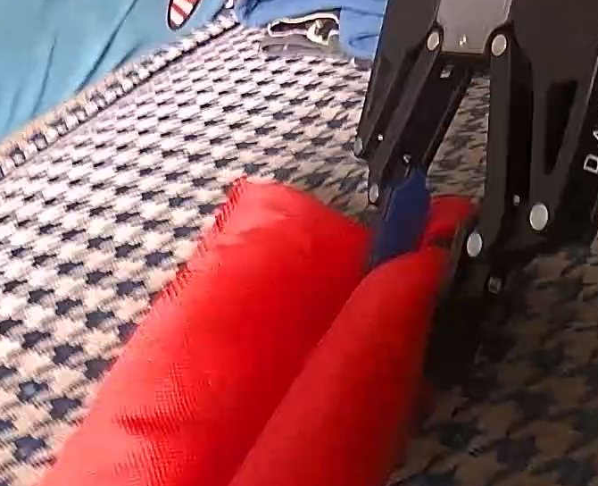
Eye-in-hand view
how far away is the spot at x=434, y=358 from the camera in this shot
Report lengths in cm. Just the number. 20.4
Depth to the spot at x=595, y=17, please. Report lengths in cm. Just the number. 15.3
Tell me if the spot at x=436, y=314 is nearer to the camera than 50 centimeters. yep
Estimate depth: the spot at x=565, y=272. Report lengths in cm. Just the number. 28.1
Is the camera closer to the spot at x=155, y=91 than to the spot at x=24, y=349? nope
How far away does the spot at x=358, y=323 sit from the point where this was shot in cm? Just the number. 19.8
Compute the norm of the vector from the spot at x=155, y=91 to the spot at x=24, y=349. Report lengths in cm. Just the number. 31.4
